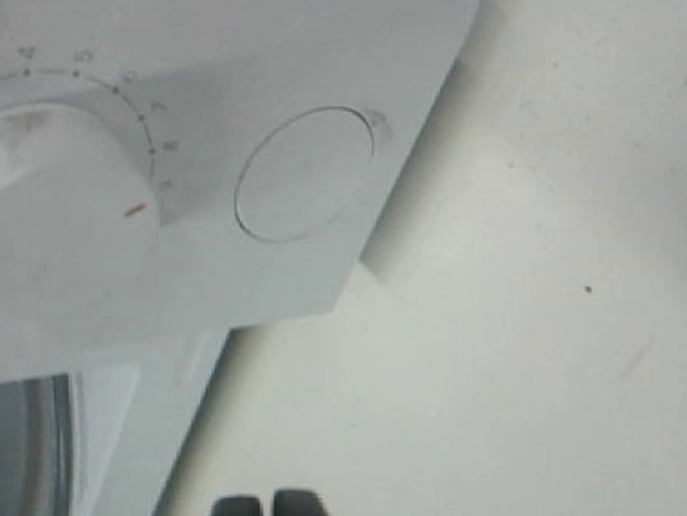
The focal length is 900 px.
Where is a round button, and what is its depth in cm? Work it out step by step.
Location: (303, 174)
Edge pixels: (247, 231), (361, 118)
Size in the image = sqrt((361 - 247)**2 + (231 - 118)**2) = 161 px
Physical size ~ 3.1 cm
Distance from the camera = focal length * physical size / size in the image = 900 * 3.1 / 161 = 17.3 cm
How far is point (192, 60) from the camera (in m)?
0.147
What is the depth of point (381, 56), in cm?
16.4
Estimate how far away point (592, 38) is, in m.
0.180
